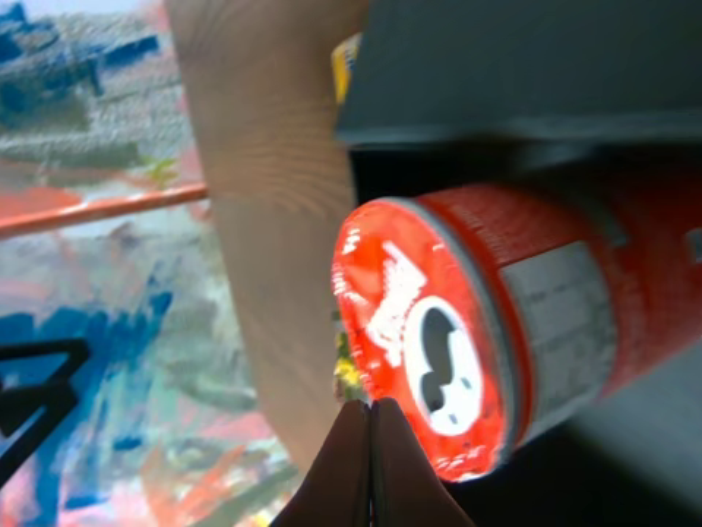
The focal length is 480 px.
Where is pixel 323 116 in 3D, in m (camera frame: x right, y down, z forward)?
(-0.020, -0.109, 0.353)

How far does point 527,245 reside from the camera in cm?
9.9

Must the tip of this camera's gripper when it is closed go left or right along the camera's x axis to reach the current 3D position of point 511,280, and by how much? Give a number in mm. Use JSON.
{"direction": "right", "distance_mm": 30}

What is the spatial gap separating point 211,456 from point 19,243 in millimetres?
669

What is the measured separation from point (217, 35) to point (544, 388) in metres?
0.570

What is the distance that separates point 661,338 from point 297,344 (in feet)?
1.634

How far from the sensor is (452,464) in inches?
4.30

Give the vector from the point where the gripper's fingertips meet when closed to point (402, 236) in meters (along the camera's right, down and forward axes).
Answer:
(0.009, -0.041, 0.014)

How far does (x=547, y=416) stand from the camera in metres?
0.098

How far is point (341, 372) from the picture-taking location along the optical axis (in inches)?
14.02

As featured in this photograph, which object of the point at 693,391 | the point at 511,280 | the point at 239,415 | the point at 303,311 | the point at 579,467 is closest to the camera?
the point at 511,280

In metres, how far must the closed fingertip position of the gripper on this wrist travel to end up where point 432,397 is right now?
0.025

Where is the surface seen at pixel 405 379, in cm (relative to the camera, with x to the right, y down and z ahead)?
(1.4, 3.0, 12.2)

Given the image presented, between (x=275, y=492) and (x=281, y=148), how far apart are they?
3.821 feet

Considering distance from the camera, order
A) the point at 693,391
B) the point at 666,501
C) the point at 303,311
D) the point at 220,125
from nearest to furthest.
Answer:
the point at 693,391 < the point at 666,501 < the point at 303,311 < the point at 220,125

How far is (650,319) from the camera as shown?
10.6 cm

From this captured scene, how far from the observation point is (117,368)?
42.31 inches

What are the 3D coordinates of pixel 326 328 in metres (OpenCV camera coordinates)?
(-0.023, 0.064, 0.468)

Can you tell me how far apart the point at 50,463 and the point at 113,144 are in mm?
710

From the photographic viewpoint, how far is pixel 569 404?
0.332ft

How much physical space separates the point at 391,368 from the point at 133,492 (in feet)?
4.164

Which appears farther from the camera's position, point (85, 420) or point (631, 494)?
point (85, 420)

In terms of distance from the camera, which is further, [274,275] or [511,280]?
[274,275]

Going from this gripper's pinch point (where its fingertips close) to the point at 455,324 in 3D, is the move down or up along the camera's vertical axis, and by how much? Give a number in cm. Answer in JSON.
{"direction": "up", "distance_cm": 2.2}

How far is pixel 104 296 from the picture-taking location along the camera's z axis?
103.3 cm

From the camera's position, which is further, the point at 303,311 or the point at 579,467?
the point at 303,311

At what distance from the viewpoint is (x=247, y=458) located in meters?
1.270
